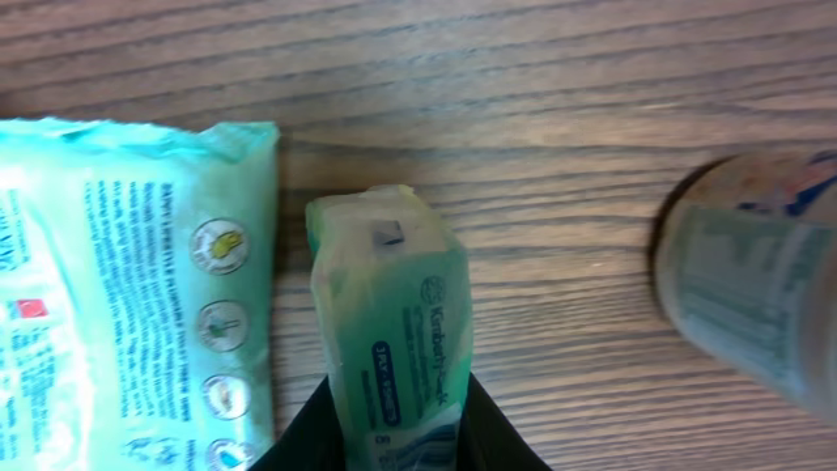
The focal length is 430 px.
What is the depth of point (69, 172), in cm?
8.8
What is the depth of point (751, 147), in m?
0.134
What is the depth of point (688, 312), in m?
0.120
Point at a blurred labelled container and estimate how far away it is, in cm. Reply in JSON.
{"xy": [759, 288], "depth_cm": 9.6}
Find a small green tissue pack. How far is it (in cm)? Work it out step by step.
Position in the image: (392, 314)
Edge pixels: (320, 333), (470, 325)
Size in the image = √((470 − 320)² + (333 − 325)²) = 150 px
Actual size ≈ 2.6 cm
Distance = focal length × actual size ÷ size in the image = 430 × 2.6 ÷ 150 = 7.5 cm
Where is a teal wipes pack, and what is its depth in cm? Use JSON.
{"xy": [131, 288], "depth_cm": 9.6}
